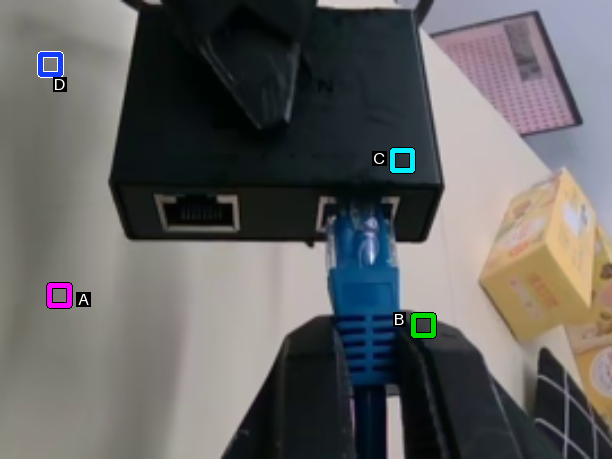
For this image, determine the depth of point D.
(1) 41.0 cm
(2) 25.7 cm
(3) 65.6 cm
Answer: (2) 25.7 cm
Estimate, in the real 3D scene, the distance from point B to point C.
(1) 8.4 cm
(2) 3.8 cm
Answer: (2) 3.8 cm
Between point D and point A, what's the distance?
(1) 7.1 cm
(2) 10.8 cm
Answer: (2) 10.8 cm
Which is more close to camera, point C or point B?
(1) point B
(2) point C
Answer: (1) point B
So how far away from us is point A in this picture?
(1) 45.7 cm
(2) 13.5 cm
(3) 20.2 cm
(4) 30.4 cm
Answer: (3) 20.2 cm
